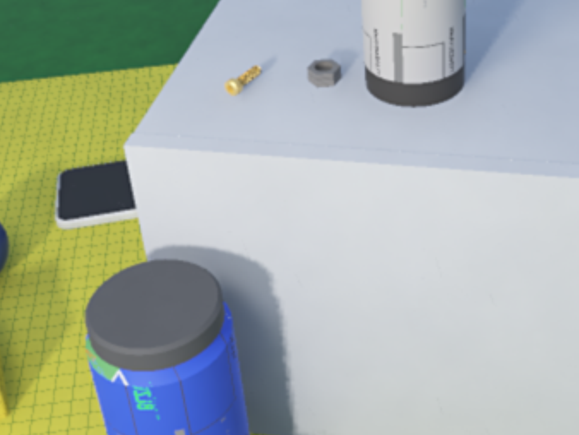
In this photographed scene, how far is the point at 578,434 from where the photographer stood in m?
0.58

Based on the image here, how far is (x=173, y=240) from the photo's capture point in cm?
56.6

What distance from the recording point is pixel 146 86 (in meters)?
0.98

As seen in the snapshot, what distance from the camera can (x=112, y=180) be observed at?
855 mm

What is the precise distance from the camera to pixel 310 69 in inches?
22.15

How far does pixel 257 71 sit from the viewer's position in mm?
571

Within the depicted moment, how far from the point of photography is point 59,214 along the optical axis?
0.82 metres

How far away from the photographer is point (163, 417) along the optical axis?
1.701 ft
